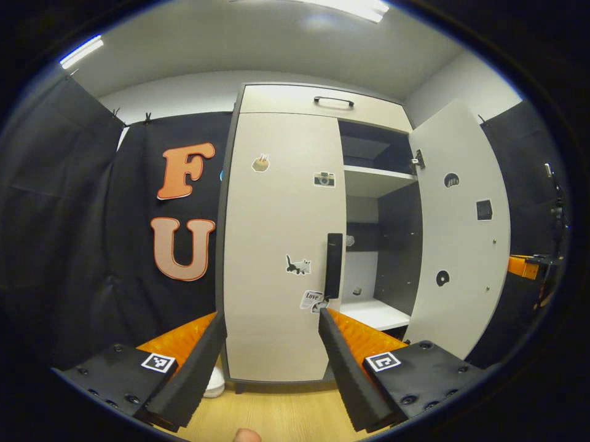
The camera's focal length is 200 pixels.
Tell me how far into the scene the shoe cabinet at pixel (308,233) sits, measured from the camera. Report lengths in millimetres.
Roughly 395 mm.
Tell me how far into the scene point (137,317) sits, measured from the camera. Report lengths in millimetres.
Roughly 629 mm.
Tell me how far into the scene point (287,232) sits, measured from the camera. Report lengths in millimetres.
Roughly 393 mm.
Tell me how far into the scene point (176,161) sits, measured from the camera. Report lengths in millimetres.
Roughly 784 mm.
